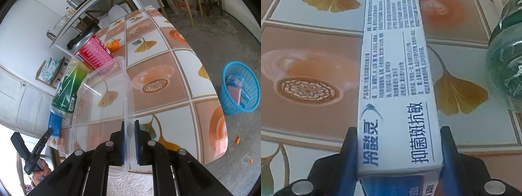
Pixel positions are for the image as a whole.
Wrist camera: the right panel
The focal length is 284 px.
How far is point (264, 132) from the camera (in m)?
0.150
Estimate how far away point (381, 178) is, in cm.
10.5
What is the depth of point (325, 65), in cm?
19.4
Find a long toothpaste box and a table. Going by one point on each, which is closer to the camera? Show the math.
Long toothpaste box: pixel (396, 69), depth ≈ 13.8 cm
Table: pixel (316, 3), depth ≈ 24.2 cm
Compare the depths: 13.8 < 24.2
Answer: long toothpaste box
